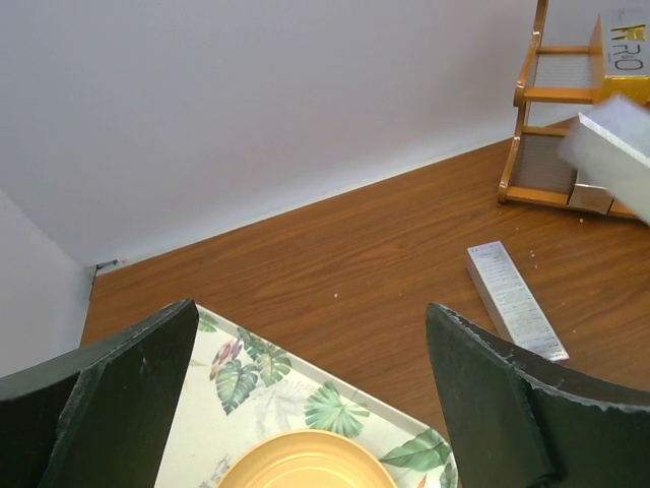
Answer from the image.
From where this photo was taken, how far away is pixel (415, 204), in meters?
0.639 meters.
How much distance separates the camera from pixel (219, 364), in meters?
0.504 meters.
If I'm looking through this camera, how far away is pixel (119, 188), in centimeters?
63.1 centimeters.
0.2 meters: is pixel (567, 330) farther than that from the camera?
Yes.
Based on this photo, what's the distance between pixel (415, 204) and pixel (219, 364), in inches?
14.9 inches.
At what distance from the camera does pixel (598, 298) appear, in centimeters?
46.4 centimeters.
